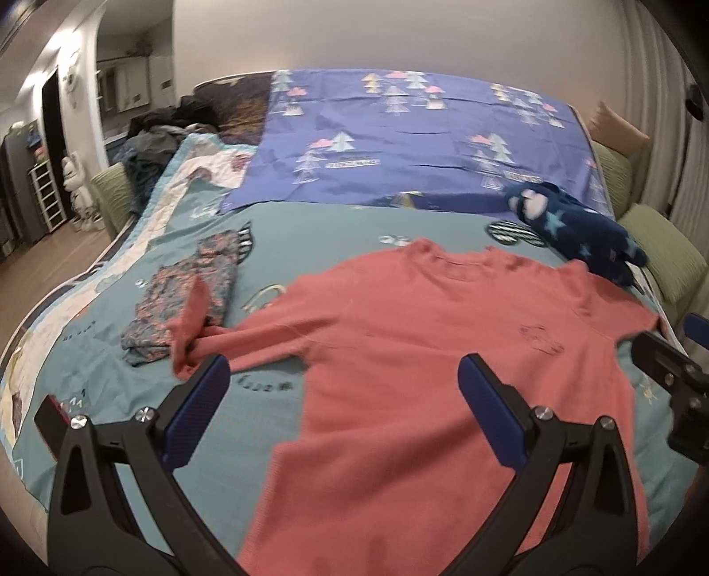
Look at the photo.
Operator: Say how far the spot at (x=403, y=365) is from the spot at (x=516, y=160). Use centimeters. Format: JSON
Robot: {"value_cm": 92.3}
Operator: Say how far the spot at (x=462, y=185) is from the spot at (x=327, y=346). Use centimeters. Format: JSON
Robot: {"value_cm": 64.8}
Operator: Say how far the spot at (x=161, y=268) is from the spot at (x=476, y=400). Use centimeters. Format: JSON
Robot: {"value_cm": 64.9}
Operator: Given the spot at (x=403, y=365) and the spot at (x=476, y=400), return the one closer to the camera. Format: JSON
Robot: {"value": "spot at (x=476, y=400)"}
